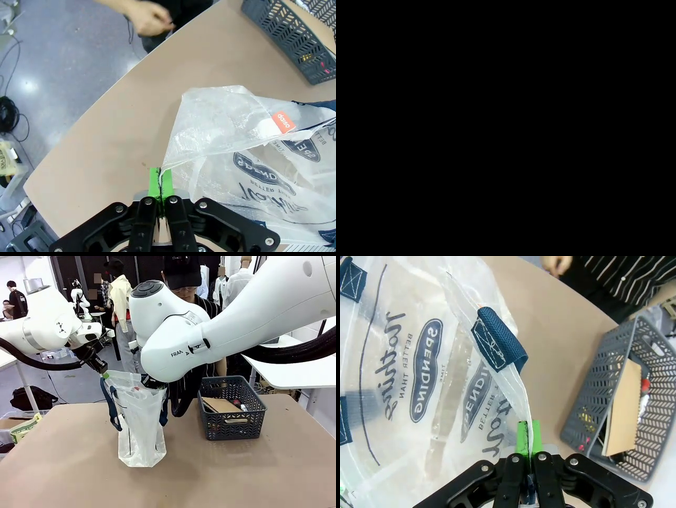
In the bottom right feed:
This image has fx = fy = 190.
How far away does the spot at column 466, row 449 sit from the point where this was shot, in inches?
12.9 in.
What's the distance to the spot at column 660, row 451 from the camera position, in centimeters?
28.2 cm.
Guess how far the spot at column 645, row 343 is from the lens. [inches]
13.0 in.
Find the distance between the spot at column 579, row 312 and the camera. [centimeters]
38.7 cm.
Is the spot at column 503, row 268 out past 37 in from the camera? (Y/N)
N.
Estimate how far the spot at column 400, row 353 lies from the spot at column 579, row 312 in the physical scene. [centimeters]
38.8 cm.
